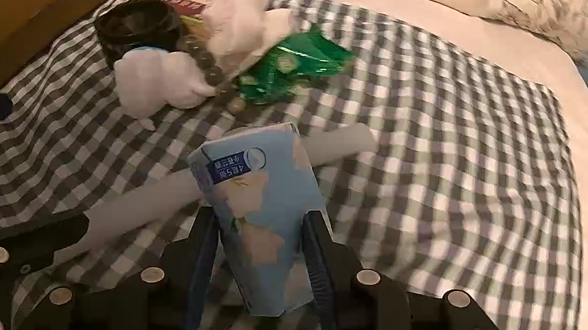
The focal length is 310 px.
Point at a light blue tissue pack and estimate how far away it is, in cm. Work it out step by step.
Pixel: (256, 177)
Edge pixels: (222, 236), (322, 196)
Size in pixels = √((322 - 222)² + (236 - 196)²) = 108 px
Actual size ≈ 4.3 cm
Distance from the camera = focal length × actual size / size in pixels = 310 × 4.3 / 108 = 12.3 cm
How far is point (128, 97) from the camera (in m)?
0.182
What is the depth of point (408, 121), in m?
0.198
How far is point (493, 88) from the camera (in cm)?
22.2
